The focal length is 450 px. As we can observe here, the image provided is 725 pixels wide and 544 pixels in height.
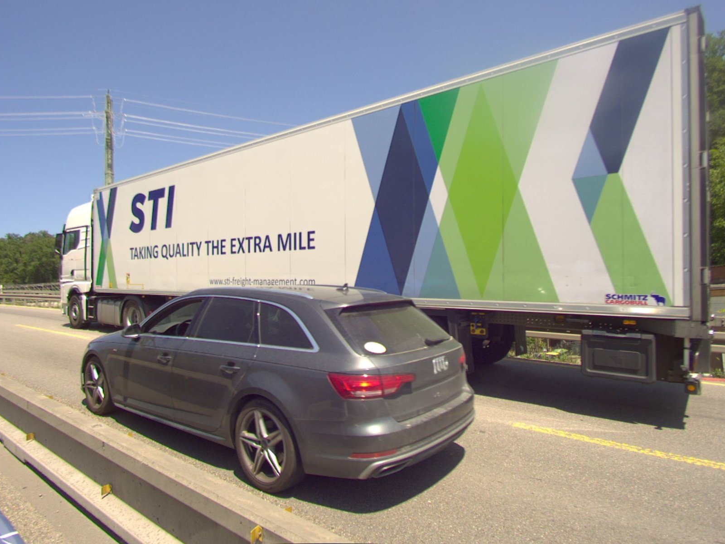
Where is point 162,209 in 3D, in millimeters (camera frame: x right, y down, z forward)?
(-4588, -1395, 10093)

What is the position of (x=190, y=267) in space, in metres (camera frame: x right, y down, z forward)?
(-3.67, -0.09, 9.38)

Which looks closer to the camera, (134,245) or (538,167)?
(538,167)

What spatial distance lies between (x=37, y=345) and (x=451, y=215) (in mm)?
10326

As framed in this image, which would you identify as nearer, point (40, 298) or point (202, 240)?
point (202, 240)

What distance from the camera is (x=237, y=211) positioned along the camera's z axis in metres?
8.39

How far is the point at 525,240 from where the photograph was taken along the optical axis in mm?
5323

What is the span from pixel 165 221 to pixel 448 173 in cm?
696

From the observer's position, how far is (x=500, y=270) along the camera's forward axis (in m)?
5.48

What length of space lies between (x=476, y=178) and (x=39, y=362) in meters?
8.39

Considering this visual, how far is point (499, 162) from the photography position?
5.48 meters

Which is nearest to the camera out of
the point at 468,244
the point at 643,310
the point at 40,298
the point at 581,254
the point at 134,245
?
the point at 643,310

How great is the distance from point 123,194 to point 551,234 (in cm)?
1035

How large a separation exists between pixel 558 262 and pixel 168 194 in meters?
8.29

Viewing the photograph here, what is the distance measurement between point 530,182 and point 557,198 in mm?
347

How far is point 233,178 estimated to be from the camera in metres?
8.53

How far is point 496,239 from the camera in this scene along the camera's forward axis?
5489 mm

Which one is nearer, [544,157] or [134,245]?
[544,157]

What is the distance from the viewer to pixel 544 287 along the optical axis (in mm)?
5192

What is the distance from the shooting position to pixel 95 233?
12332 millimetres

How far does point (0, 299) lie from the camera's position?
94.3ft

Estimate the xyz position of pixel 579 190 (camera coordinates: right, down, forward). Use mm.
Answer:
(2312, -852, 5013)

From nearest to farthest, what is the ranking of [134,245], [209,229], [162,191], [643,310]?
[643,310]
[209,229]
[162,191]
[134,245]
